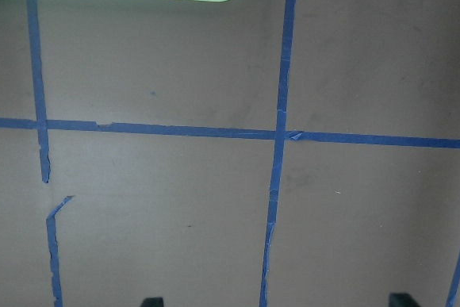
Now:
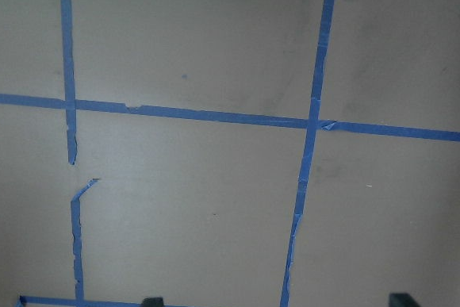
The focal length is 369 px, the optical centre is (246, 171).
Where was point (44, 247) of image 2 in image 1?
[21, 265]
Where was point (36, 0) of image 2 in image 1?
[3, 24]
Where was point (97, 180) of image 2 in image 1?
[71, 197]
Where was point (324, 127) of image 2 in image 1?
[292, 137]
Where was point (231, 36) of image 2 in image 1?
[197, 54]
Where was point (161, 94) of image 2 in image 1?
[131, 111]
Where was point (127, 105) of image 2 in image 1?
[98, 123]
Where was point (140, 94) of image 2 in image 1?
[110, 112]
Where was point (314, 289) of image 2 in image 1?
[291, 296]
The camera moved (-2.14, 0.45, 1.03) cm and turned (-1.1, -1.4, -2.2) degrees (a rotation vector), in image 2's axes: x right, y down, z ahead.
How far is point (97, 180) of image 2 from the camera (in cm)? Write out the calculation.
In image 1: (71, 197)
Lens distortion: small
With the camera's turn undone = (71, 197) rotated by (1.1, 1.4, 2.2) degrees = (81, 183)
Parallax in x = 81 - 97 = -16 px
Pixels from centre = 81 - 246 = -165 px
Depth = (focal length * move right - pixels from centre * move ahead) / parallax = (369 * (-2.14) - (-165) * 1.03) / (-16) = (-789.66 - (-169.95)) / (-16) = -619.71 / (-16) = 38.7 cm
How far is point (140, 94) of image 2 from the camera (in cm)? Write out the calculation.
In image 1: (110, 112)
Lens distortion: small
With the camera's turn undone = (110, 112) rotated by (1.1, 1.4, 2.2) degrees = (122, 100)
Parallax in x = 122 - 140 = -18 px
Pixels from centre = 122 - 246 = -124 px
Depth = (focal length * move right - pixels from centre * move ahead) / parallax = (369 * (-2.14) - (-124) * 1.03) / (-18) = (-789.66 - (-127.72)) / (-18) = -661.94 / (-18) = 36.8 cm
